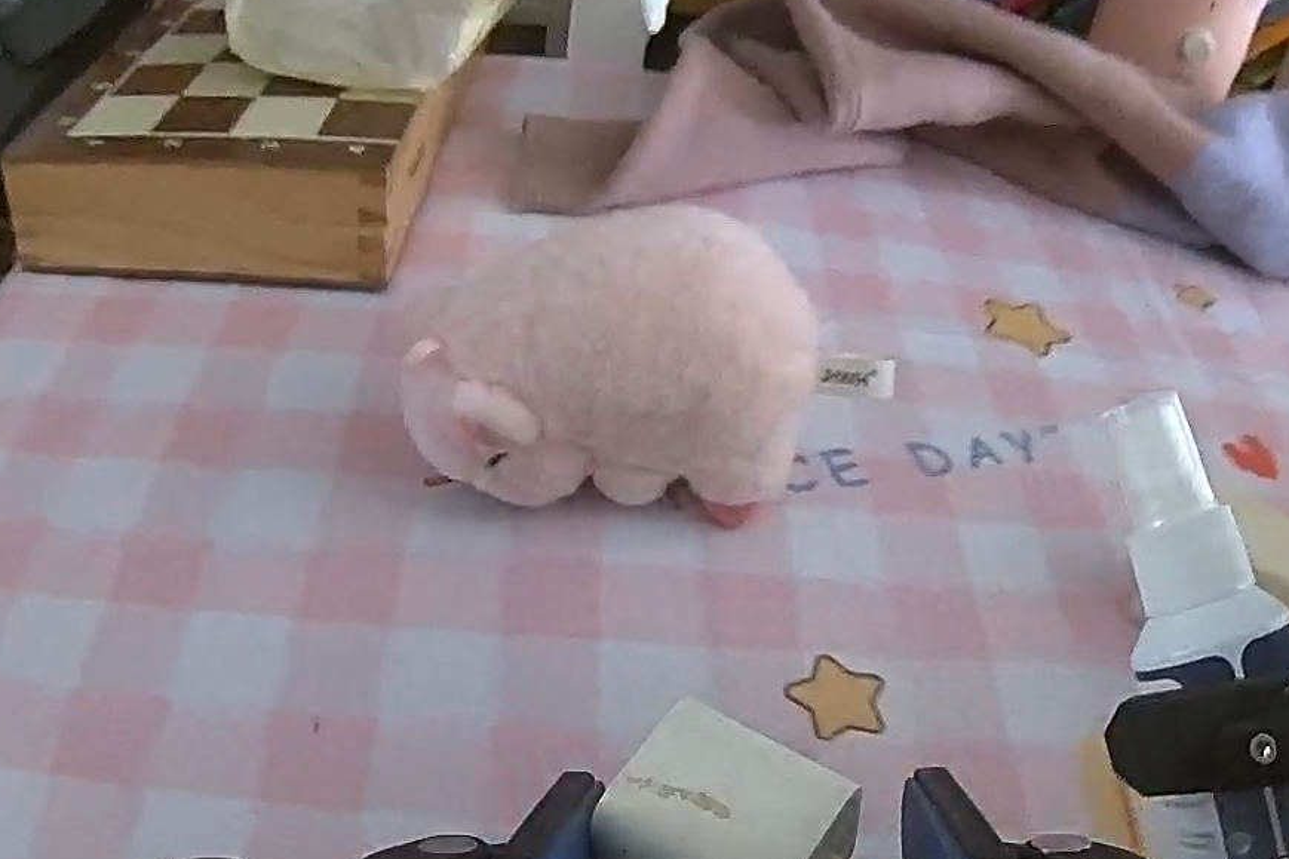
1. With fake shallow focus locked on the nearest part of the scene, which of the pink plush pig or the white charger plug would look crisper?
the white charger plug
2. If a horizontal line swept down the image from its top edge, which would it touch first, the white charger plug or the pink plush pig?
the pink plush pig
